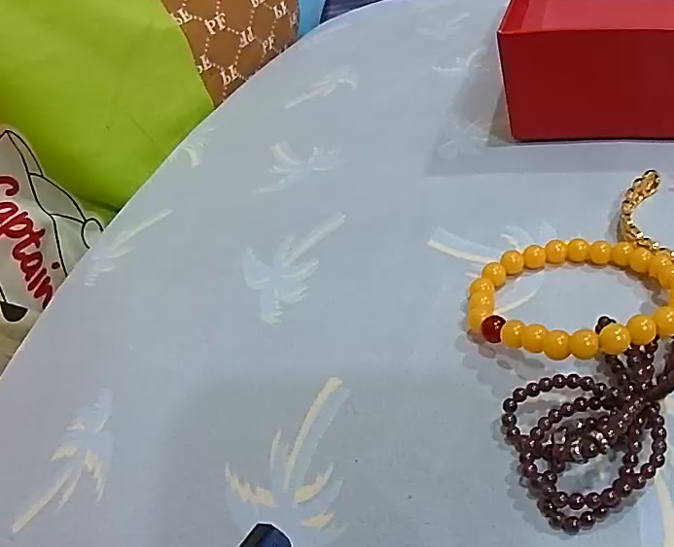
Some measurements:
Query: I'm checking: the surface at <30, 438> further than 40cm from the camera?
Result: no
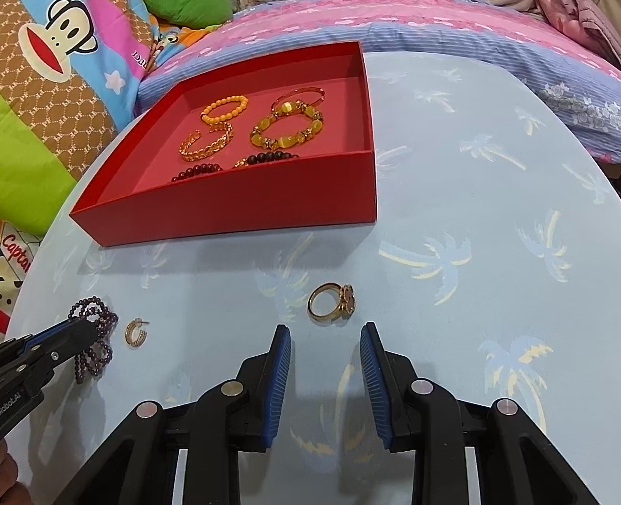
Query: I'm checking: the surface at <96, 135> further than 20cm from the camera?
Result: yes
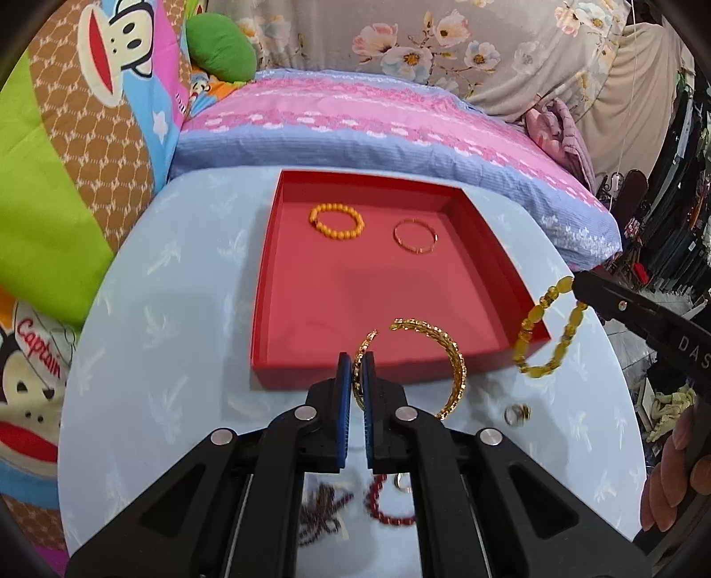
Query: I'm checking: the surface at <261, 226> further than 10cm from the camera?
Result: yes
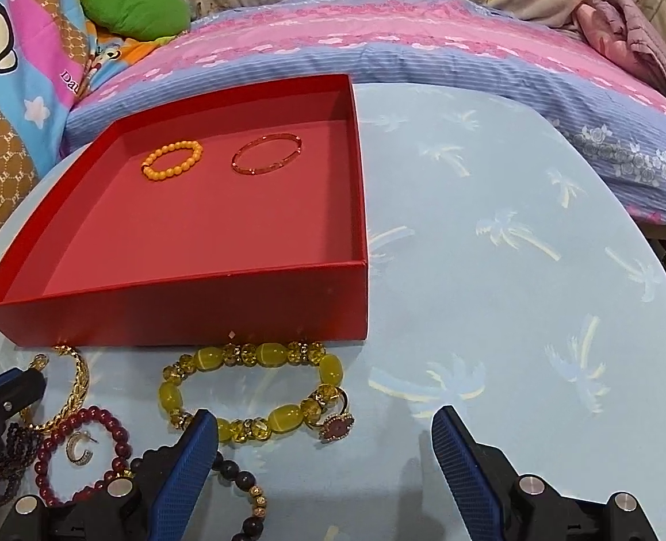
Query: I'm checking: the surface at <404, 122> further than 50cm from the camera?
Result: no
